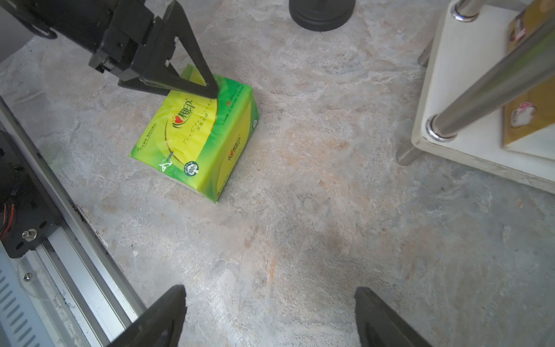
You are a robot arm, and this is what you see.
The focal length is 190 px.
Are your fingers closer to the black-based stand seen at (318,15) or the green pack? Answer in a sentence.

If you compare the black-based stand seen at (318,15) and the green pack, the one nearest the gripper jaws is the green pack.

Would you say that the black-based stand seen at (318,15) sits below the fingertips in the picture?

No.

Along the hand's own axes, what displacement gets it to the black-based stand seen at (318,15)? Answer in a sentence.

The hand-frame displacement from the fingertips to the black-based stand seen at (318,15) is 82 mm to the right, 181 mm up and 360 mm forward.

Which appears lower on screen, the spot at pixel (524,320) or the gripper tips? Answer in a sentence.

The spot at pixel (524,320) is lower in the image.

